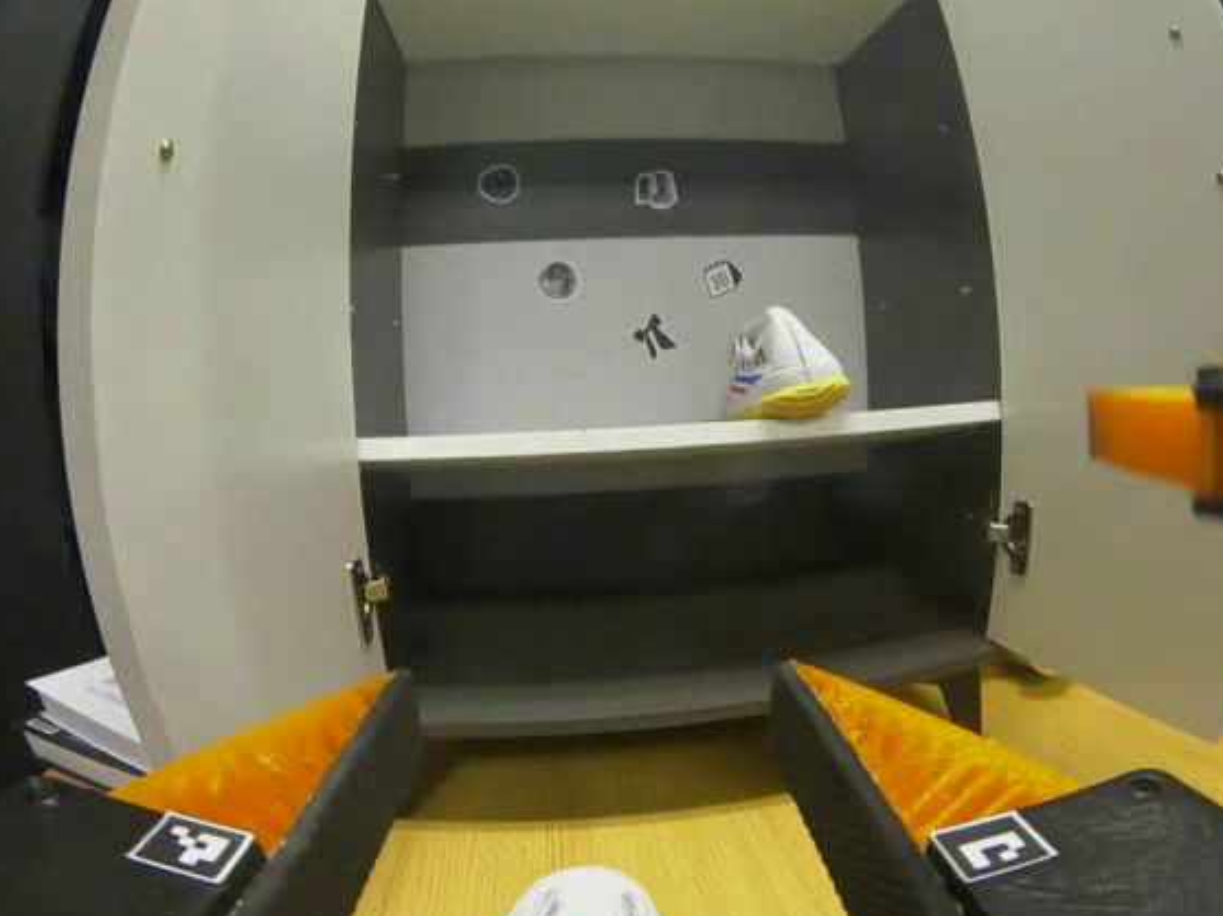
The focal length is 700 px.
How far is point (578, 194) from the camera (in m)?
0.686
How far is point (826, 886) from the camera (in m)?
0.307
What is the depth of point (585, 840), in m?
0.381
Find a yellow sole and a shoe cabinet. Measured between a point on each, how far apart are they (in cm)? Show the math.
Yellow sole: at (802, 403), depth ≈ 41.7 cm
Shoe cabinet: at (622, 236), depth ≈ 69.1 cm
Offset in the image plane ≈ 20.9 cm
Depth offset = 69.1 - 41.7 = 27.4 cm
Total distance = sqrt(offset in the image plane^2 + depth offset^2) = sqrt(20.9^2 + 27.4^2) = 34.5 cm
